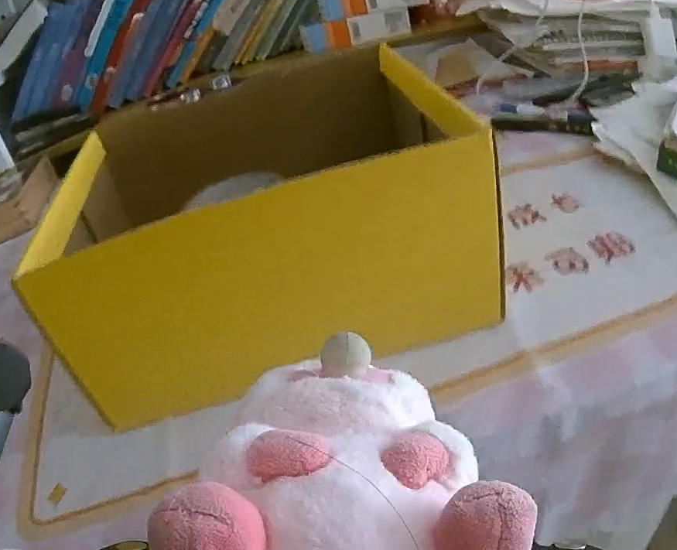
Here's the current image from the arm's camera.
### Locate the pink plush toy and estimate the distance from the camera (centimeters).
(343, 525), 8.9 centimetres

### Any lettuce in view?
No.

